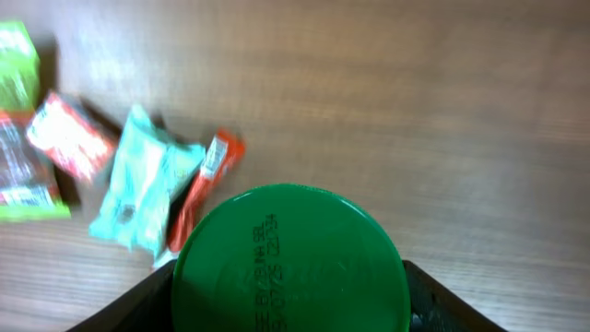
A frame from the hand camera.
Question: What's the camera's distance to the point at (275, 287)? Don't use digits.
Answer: three inches

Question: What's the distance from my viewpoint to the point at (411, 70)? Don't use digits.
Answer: eleven inches

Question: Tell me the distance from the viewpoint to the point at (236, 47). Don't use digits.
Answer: eleven inches

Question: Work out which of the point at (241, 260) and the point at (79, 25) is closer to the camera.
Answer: the point at (241, 260)

